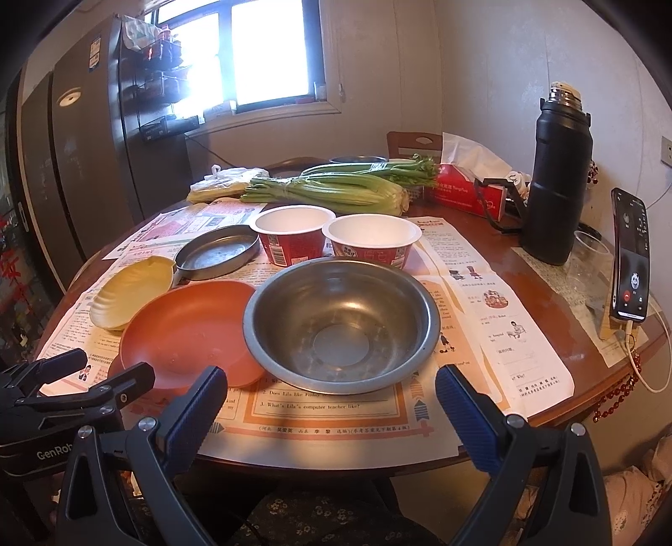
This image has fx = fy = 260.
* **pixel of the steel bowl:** x=340, y=323
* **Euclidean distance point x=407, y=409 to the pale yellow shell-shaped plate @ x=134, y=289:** 14.6 in.
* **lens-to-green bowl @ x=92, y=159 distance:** Green bowl not found.
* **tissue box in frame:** YES.
